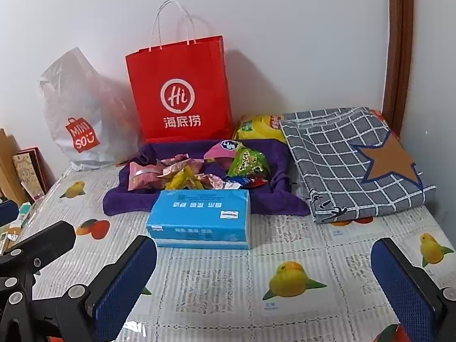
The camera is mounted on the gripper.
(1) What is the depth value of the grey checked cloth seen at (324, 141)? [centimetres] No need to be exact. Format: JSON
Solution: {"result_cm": 59}
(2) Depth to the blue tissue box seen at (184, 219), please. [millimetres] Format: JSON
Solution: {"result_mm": 357}
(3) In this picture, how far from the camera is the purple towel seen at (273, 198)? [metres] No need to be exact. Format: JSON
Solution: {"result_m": 0.43}
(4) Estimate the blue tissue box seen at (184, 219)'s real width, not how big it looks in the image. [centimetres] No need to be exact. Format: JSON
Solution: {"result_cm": 9}
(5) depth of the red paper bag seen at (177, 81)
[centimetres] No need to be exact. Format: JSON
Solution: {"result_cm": 53}
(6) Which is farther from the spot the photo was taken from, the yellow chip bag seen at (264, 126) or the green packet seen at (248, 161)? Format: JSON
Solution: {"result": "yellow chip bag"}
